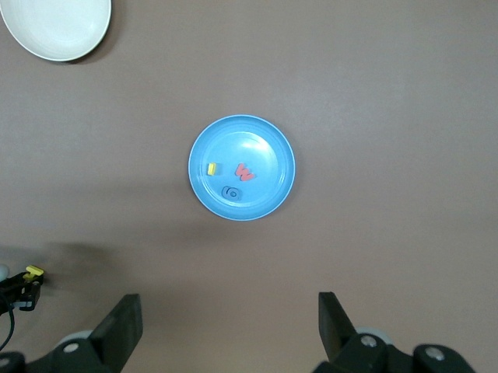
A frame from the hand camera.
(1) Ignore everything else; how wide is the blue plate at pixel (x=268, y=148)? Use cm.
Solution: 19.9 cm.
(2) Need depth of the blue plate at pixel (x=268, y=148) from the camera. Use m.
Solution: 0.567 m.
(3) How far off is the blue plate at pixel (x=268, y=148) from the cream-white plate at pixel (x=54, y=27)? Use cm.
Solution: 45.1 cm.
